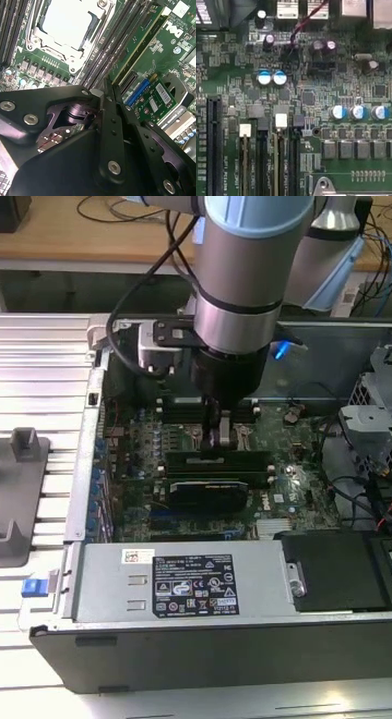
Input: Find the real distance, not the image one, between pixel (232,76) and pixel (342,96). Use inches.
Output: 2.8 in
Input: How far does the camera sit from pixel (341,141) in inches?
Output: 8.5 in
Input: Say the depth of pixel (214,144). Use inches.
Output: 8.0 in
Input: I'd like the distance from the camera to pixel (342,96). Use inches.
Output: 8.7 in
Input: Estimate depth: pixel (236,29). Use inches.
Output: 8.4 in
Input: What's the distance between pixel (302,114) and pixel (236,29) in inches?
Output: 2.6 in
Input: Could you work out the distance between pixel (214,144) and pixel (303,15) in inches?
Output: 3.7 in
